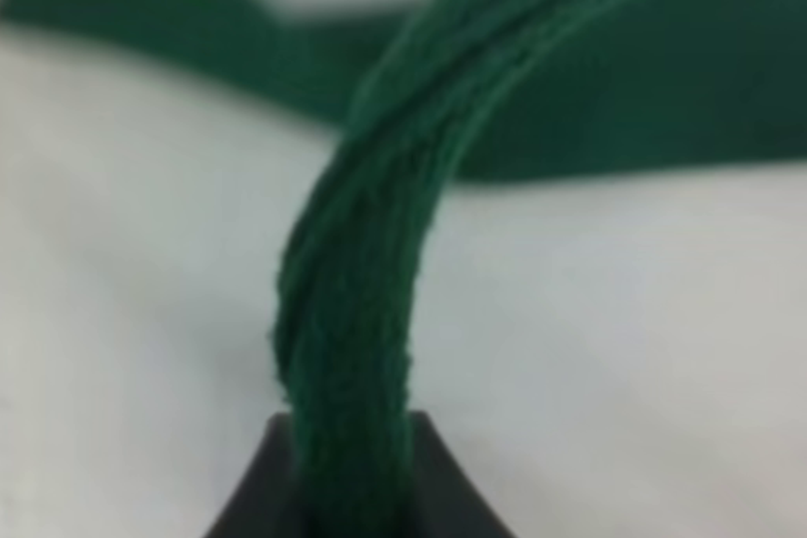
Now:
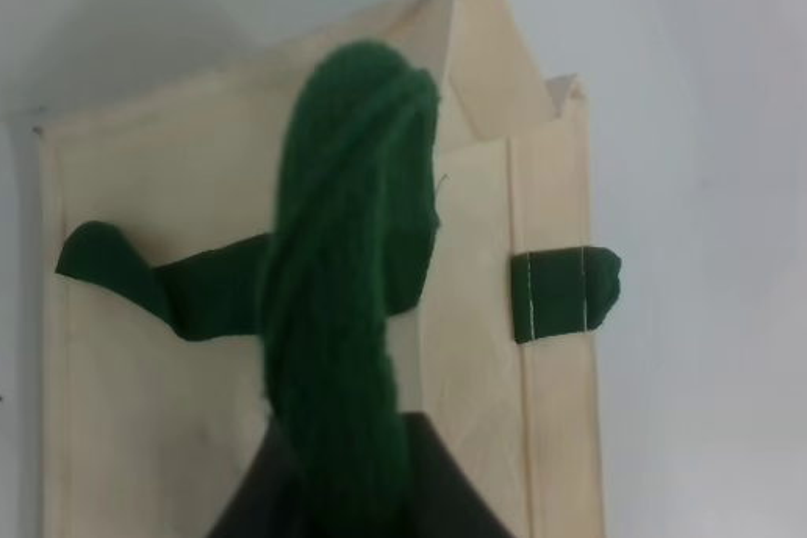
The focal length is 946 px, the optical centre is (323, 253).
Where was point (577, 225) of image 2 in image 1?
out of view
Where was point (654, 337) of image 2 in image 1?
out of view
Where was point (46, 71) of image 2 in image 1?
out of view
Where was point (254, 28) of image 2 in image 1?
out of view
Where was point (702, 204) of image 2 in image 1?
out of view
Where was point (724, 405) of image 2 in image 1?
out of view
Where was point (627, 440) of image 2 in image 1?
out of view
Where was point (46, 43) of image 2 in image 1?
out of view
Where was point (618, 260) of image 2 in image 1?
out of view
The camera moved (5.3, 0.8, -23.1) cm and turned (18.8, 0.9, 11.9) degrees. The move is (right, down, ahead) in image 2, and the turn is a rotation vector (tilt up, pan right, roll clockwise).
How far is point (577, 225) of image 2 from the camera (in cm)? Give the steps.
Same point in image 1: out of view, so can't triangulate
Depth ≈ 44.5 cm
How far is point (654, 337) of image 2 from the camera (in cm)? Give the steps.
Same point in image 1: out of view, so can't triangulate
Depth ≈ 45.1 cm
